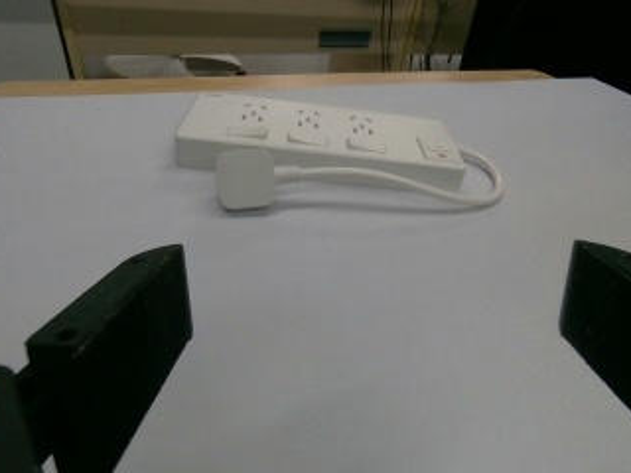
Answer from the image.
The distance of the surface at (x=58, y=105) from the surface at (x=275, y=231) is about twenty-four centimetres.
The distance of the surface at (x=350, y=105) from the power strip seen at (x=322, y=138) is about fourteen centimetres.
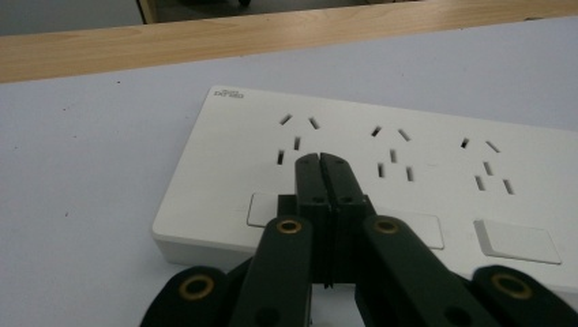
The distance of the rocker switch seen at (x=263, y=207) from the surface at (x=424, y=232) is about six centimetres.
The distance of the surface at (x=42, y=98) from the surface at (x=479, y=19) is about forty-one centimetres.
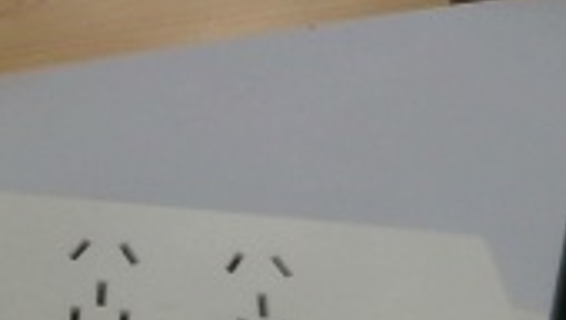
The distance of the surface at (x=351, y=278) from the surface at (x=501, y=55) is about twenty centimetres.
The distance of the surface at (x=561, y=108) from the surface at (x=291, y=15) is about fourteen centimetres.
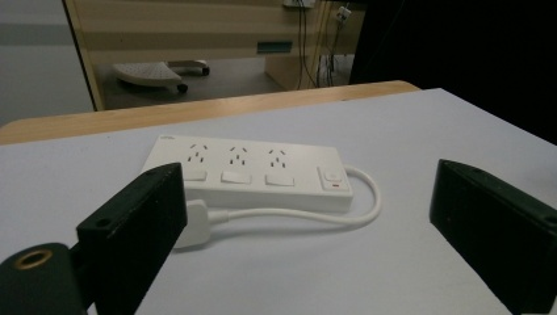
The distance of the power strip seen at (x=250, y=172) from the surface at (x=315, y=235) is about nine centimetres.
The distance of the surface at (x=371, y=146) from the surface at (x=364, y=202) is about thirteen centimetres.
